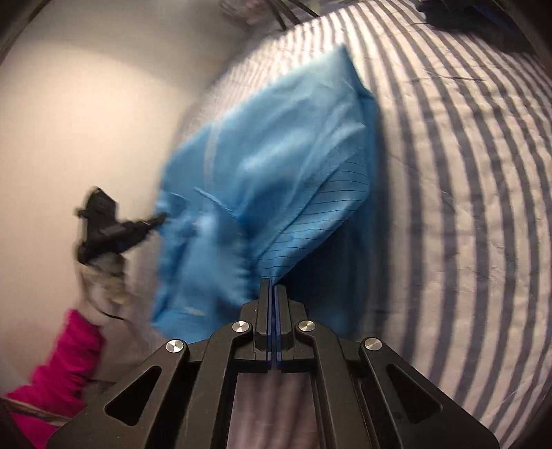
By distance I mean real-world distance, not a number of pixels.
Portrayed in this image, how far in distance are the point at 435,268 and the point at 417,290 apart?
0.015 metres

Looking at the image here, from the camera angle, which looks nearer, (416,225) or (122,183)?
(416,225)

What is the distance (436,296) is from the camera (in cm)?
8.0

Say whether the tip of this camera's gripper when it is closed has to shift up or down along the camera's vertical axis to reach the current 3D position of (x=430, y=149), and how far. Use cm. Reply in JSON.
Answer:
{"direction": "up", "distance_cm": 8.8}

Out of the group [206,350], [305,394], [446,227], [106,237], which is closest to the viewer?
[206,350]

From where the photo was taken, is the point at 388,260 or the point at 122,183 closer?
the point at 388,260

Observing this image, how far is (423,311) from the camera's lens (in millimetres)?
83

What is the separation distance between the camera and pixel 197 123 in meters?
0.462

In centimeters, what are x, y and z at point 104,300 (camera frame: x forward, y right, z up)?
(25.4, -27.0, -11.1)

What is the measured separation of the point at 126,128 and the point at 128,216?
10.39 inches

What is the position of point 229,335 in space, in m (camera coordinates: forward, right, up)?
(0.071, -0.015, -0.038)

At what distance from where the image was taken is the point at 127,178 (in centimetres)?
49.1

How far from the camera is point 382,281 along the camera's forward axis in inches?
4.13

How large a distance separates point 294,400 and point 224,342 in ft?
0.316

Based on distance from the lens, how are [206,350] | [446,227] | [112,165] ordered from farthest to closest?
[112,165]
[446,227]
[206,350]

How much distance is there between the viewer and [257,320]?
0.083 meters

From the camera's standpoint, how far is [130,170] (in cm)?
49.7

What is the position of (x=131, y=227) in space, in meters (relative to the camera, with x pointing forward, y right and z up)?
(0.265, -0.204, 0.006)

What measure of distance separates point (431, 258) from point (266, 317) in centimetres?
8.8

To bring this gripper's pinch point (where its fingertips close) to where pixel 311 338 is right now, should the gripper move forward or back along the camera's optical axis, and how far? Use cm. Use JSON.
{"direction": "back", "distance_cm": 6.0}

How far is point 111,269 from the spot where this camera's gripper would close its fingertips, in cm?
26.8

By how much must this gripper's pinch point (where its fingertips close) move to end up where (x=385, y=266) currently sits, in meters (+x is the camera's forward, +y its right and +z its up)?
(-0.023, 0.062, 0.017)

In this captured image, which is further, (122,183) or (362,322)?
(122,183)

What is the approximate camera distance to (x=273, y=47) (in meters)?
0.349

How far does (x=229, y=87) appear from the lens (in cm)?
41.1

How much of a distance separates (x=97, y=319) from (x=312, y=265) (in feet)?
1.152

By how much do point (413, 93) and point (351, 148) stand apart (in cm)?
9.2
